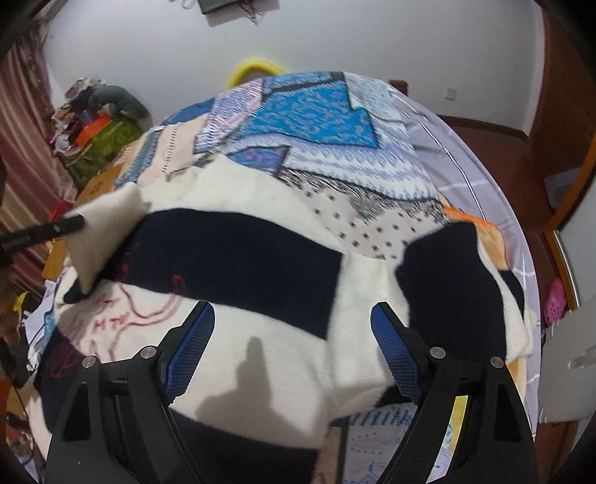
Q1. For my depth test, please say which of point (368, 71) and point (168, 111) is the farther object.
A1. point (168, 111)

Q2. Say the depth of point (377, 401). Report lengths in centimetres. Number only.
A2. 13.9

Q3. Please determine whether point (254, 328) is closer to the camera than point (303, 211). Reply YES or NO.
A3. YES.

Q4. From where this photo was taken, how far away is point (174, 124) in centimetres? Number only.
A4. 59.5

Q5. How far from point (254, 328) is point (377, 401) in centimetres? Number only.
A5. 11.2

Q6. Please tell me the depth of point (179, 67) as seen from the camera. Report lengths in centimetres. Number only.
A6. 100.6

